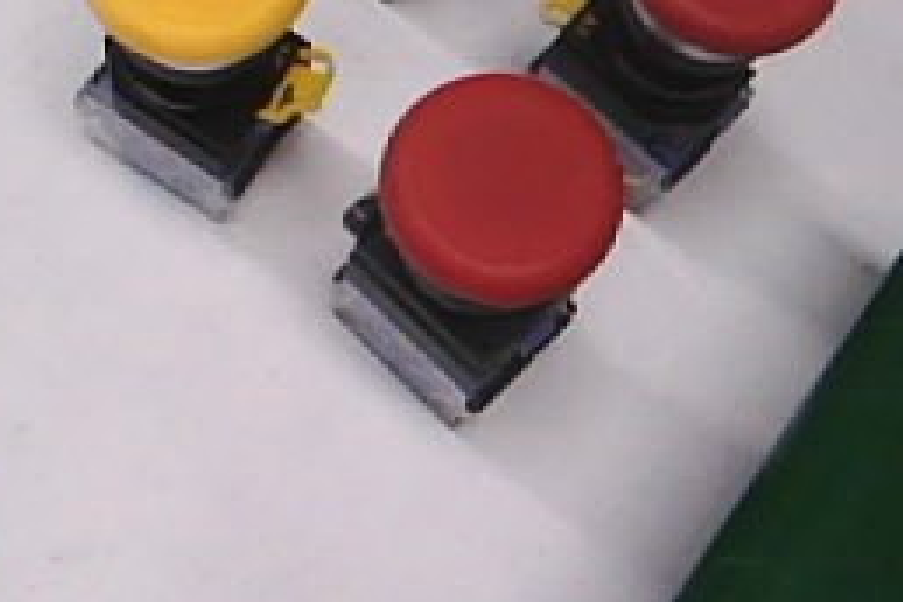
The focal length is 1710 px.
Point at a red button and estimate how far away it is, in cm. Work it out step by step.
Pixel: (505, 187)
Opposite edges: (379, 190), (621, 190)
Span in the image = 621 - 379 = 242 px
True span ≈ 3.7 cm
Depth = focal length * true span / span in the image = 1710 * 3.7 / 242 = 26.1 cm
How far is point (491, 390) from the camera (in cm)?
31.0
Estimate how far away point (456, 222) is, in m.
0.26
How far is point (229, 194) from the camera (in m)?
0.32
